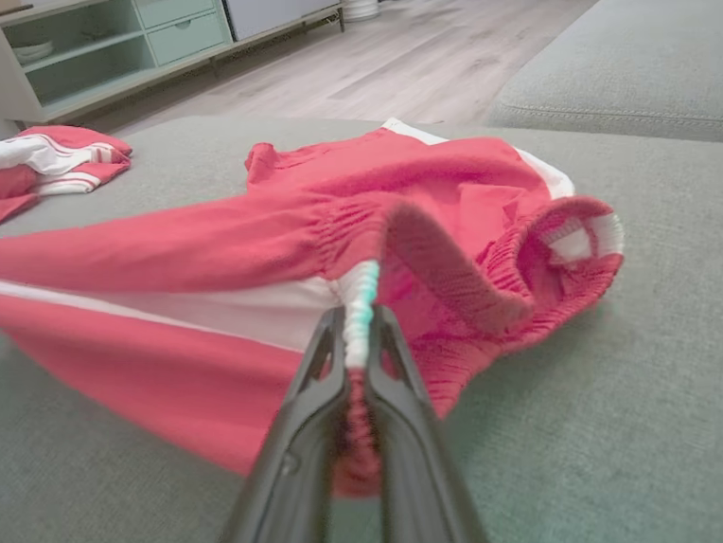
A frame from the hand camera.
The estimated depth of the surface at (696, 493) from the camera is 14.5 centimeters.
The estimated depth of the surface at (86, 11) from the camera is 189.2 centimeters.
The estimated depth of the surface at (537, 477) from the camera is 15.8 centimeters.
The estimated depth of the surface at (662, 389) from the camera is 17.3 centimeters.
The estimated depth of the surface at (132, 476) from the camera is 19.3 centimeters.
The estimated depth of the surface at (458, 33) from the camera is 244.6 centimeters.
